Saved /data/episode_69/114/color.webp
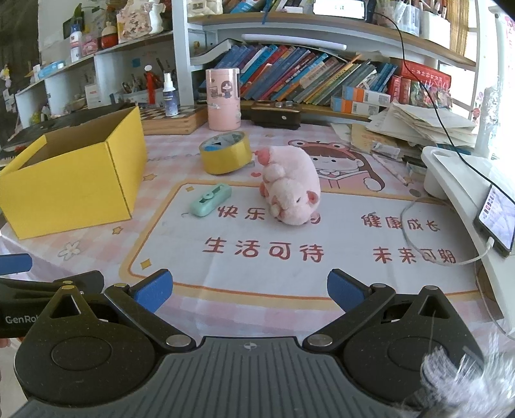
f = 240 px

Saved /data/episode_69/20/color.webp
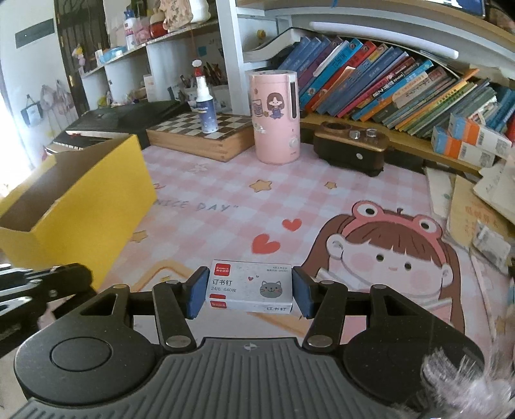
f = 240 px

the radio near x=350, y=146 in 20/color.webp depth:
364 millimeters
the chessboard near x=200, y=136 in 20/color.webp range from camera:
460 millimeters
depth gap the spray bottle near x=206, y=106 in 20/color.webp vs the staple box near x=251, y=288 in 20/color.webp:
299 millimeters
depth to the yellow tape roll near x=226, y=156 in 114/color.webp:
377 millimeters
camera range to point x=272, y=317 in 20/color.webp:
209 millimeters
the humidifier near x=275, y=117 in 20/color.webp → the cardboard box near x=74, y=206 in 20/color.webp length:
318 millimeters
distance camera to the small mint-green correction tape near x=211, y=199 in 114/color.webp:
317 millimeters
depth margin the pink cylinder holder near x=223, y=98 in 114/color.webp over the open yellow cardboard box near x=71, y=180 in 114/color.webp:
283 millimeters
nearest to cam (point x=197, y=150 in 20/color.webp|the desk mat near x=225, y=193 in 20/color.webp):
the desk mat near x=225, y=193 in 20/color.webp
